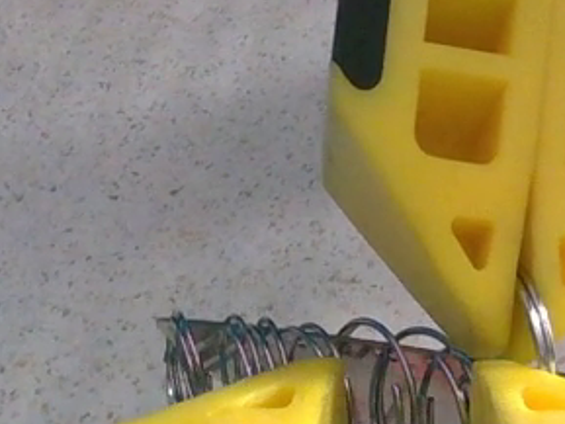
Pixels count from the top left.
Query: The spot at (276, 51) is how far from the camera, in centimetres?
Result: About 43 cm from the camera.
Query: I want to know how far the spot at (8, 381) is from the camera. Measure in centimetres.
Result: I'd say 34 cm.
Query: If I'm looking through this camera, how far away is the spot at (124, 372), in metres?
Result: Depth: 0.33 m.
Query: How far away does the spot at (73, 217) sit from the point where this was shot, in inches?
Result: I'd say 15 in.
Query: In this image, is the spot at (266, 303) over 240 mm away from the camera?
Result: yes
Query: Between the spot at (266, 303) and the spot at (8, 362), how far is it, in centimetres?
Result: Best guess: 11 cm.
